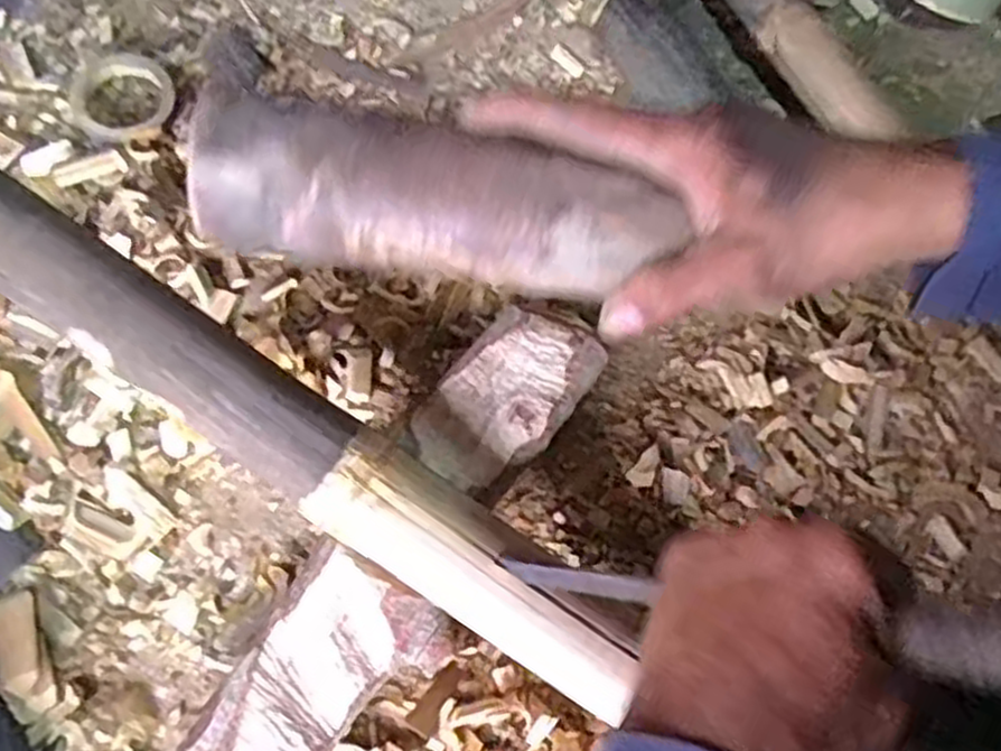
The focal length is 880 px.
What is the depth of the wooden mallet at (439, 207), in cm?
36.1
